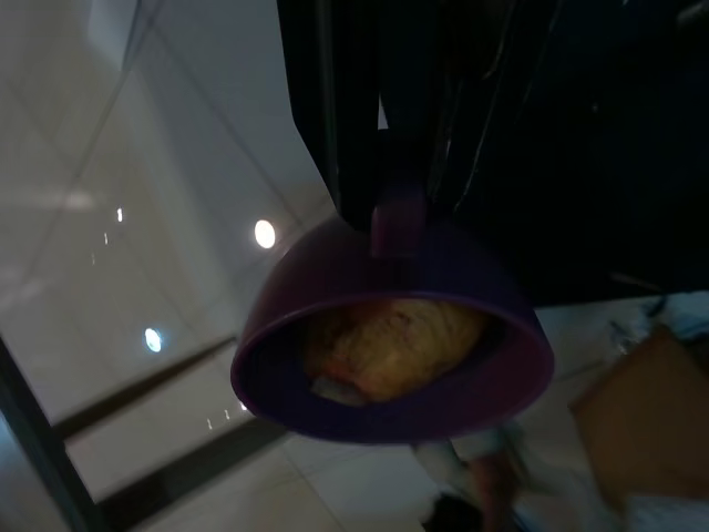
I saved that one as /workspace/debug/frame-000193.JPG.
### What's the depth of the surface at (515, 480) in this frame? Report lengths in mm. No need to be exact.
987 millimetres

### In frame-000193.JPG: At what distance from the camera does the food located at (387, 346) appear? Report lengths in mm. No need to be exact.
146 millimetres

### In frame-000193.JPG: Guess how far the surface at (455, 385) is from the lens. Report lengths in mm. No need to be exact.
192 millimetres

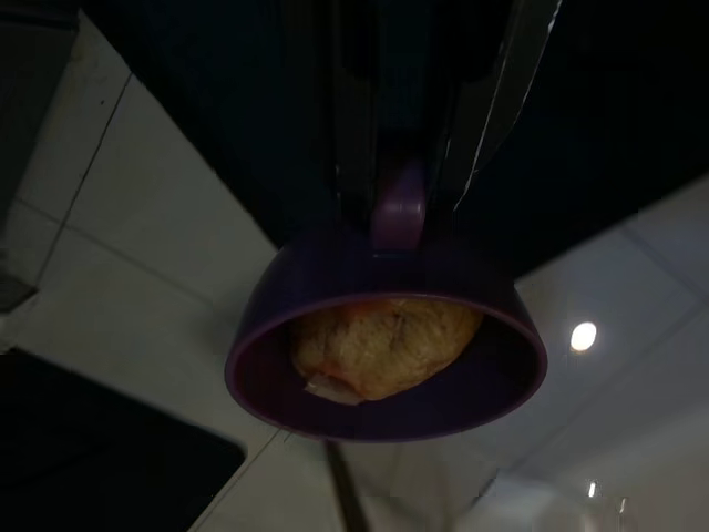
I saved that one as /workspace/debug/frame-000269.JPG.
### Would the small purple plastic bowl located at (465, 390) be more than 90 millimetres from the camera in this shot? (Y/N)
Y

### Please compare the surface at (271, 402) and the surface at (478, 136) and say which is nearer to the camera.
the surface at (478, 136)

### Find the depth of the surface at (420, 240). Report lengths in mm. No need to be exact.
99 millimetres

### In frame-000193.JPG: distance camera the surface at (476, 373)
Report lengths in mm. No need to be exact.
186 millimetres

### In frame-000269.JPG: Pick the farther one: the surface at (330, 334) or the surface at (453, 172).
the surface at (330, 334)

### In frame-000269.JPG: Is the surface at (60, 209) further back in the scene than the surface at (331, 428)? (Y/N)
Y

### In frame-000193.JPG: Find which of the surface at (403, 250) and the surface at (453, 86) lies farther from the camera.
the surface at (403, 250)

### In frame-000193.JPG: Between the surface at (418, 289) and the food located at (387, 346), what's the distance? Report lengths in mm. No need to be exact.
50 millimetres

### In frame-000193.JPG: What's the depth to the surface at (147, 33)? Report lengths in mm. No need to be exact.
1055 millimetres

